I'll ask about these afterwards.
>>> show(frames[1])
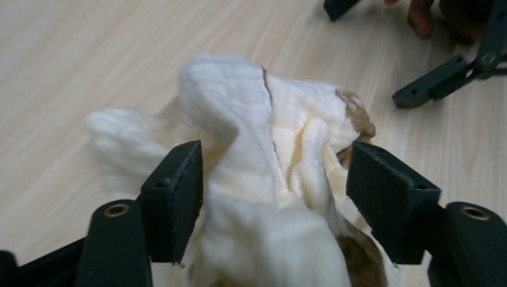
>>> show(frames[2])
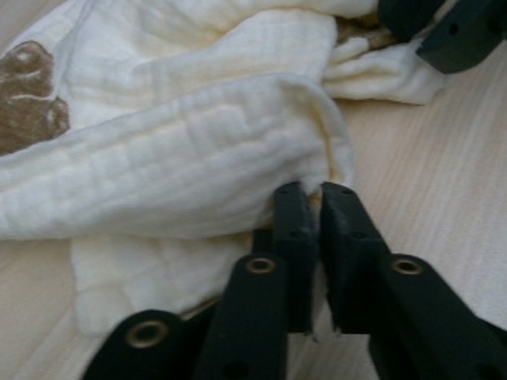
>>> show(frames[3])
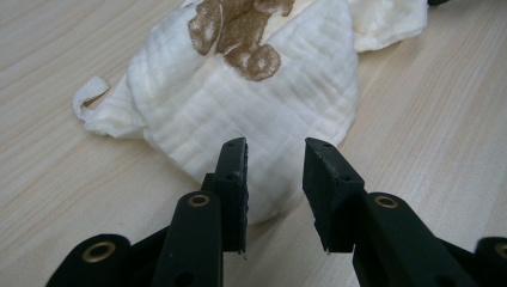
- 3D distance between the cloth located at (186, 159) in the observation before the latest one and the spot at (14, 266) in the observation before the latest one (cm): 8.1
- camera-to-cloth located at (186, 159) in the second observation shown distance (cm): 8.5
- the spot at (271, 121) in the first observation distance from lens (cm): 9.6
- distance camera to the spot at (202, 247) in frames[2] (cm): 9.9
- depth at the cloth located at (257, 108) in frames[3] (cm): 13.0
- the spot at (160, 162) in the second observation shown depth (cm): 8.6
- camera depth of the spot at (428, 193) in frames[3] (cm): 12.8
